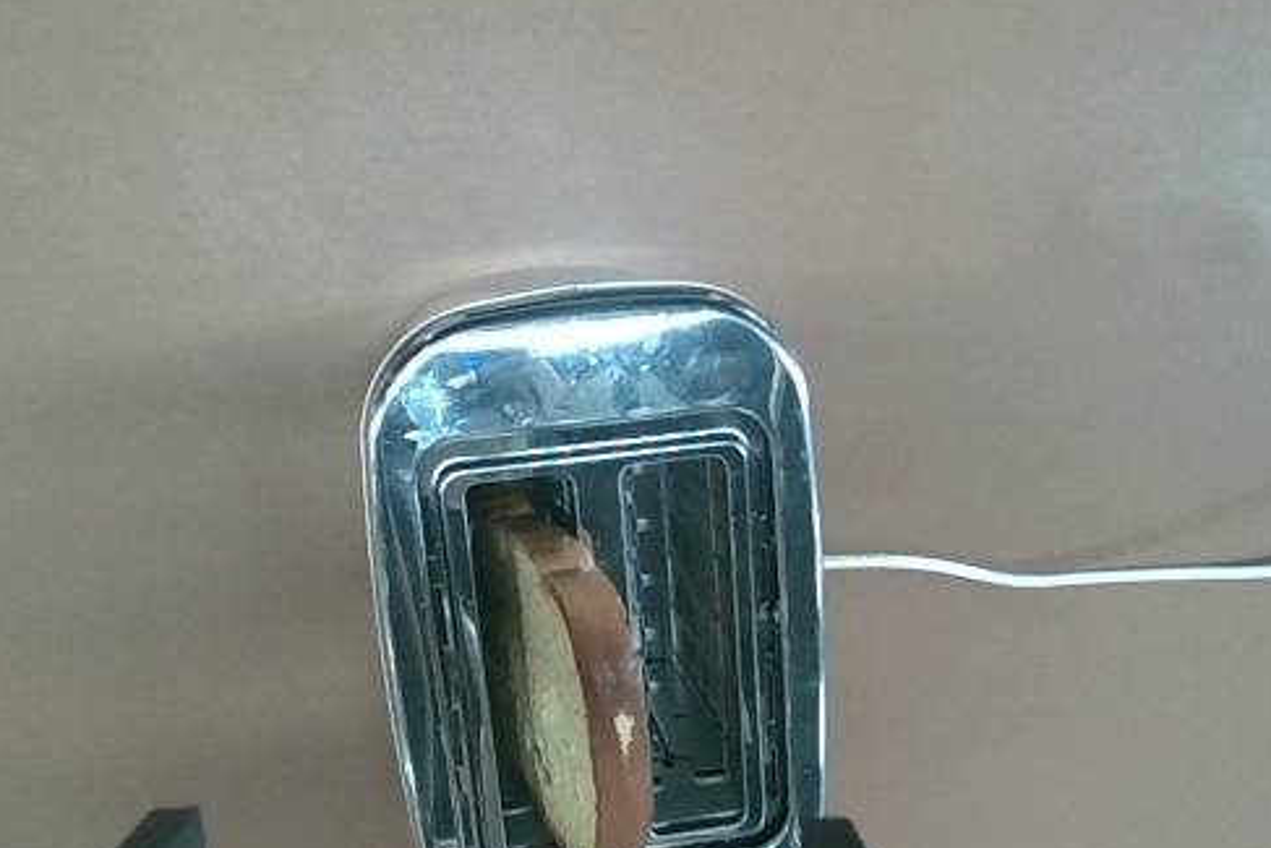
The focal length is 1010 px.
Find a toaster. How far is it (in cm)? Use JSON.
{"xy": [424, 627], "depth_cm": 34.0}
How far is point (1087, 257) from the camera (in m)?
0.535
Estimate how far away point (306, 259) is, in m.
0.482
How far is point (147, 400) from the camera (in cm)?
48.5
